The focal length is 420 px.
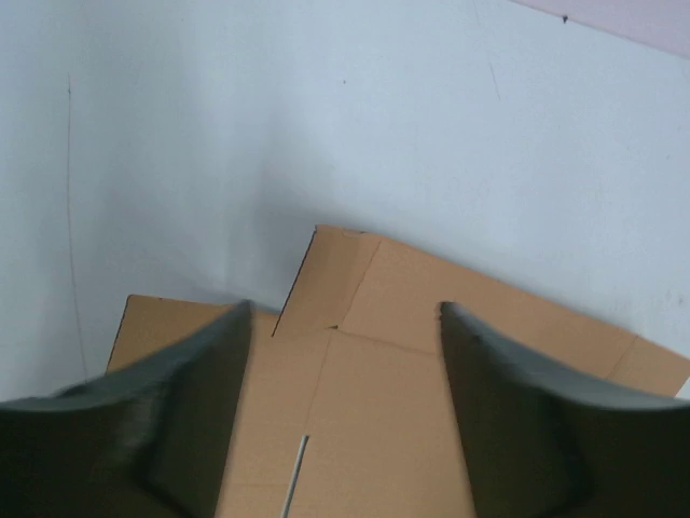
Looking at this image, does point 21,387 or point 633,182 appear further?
point 633,182

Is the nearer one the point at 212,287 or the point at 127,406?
the point at 127,406

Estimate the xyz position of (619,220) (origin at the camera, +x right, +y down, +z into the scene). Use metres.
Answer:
(0.235, -0.036, 0.363)

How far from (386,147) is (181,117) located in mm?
117

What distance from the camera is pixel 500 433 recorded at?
9.1cm

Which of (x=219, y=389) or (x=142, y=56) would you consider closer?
(x=219, y=389)

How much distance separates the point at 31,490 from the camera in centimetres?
5.2

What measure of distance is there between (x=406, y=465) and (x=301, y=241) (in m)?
0.159

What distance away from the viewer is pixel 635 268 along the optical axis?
376mm

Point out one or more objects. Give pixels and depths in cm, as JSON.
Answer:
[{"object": "slit", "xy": [293, 475], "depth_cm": 23.4}]

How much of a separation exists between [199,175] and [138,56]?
0.195 feet

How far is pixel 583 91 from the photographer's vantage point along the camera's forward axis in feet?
1.102

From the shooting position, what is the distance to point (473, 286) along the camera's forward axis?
11.28 inches

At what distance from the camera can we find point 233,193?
0.709 ft

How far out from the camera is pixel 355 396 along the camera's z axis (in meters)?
0.250

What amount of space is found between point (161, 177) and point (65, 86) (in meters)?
0.053

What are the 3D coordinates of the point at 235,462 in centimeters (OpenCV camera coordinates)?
(-5.9, 10.5, 21.9)

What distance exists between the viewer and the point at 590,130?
342 millimetres
